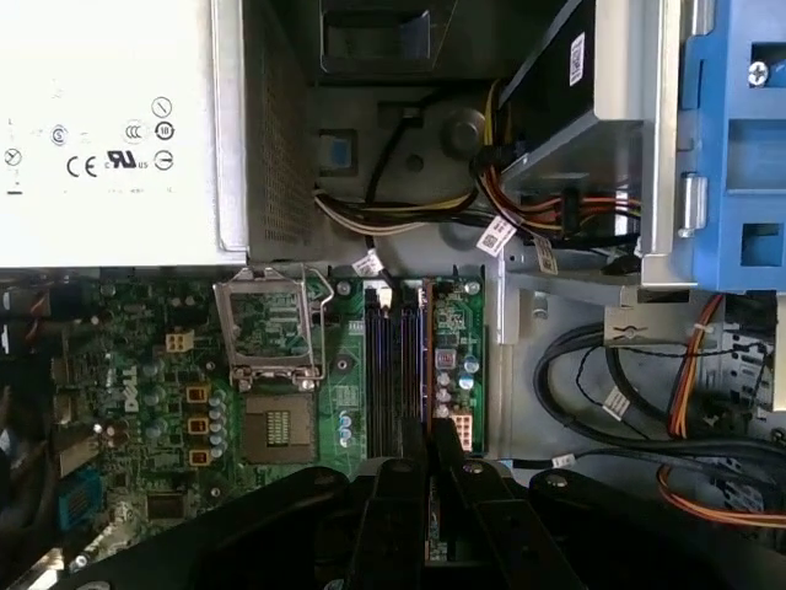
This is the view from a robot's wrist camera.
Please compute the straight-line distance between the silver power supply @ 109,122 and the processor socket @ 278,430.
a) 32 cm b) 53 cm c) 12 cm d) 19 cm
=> d) 19 cm
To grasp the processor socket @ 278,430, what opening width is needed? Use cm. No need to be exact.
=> 4 cm
